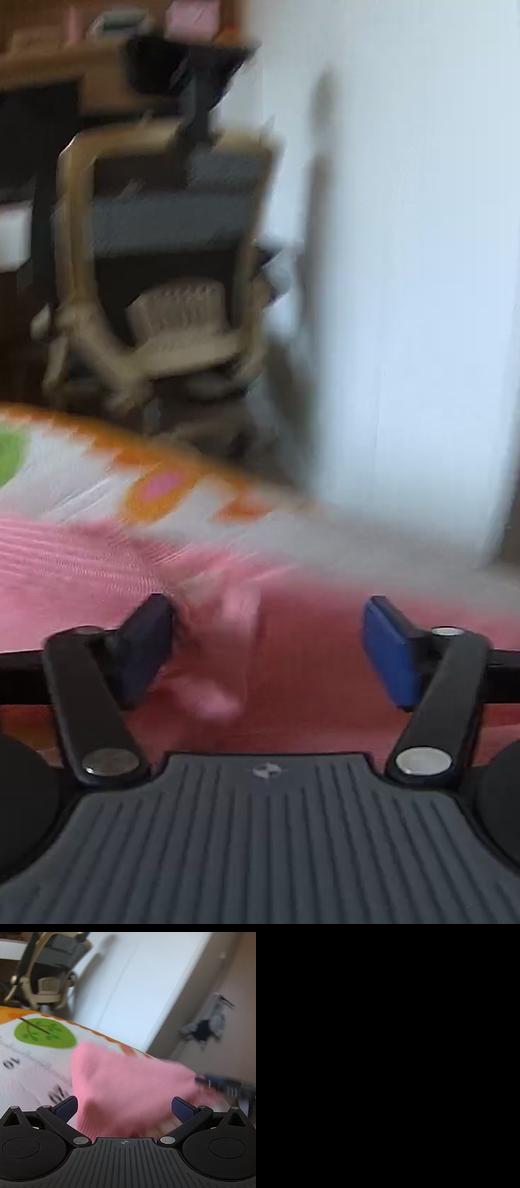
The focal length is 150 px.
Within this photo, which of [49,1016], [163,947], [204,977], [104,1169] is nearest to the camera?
[104,1169]

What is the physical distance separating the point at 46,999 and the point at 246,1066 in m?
1.543

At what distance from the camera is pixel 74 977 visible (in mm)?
1083

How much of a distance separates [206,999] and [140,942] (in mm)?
699

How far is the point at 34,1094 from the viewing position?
16.2 cm

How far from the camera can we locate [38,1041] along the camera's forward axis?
263 mm

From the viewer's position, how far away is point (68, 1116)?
4.25 inches

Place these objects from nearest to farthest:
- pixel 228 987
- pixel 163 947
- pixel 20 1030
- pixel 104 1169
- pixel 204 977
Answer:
pixel 104 1169
pixel 20 1030
pixel 163 947
pixel 204 977
pixel 228 987

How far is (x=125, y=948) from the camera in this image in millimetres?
773

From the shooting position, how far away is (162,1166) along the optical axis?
0.147ft

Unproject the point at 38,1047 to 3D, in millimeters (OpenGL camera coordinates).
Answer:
(-173, 24, -245)

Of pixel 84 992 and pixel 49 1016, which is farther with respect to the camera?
pixel 84 992

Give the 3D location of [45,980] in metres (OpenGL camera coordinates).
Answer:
(-0.527, 0.520, -0.745)

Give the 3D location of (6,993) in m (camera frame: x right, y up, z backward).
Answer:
(-0.765, 0.432, -0.622)

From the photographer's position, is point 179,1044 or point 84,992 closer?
point 84,992

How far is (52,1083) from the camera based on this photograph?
0.640ft

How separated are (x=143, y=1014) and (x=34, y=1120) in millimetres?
780

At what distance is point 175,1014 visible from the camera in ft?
2.548

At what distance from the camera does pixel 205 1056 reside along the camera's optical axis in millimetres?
1078

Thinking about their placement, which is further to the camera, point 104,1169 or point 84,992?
point 84,992

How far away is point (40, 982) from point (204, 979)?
105.8 centimetres

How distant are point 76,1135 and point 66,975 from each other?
3.827 ft

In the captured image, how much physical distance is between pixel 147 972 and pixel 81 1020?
24.74 inches
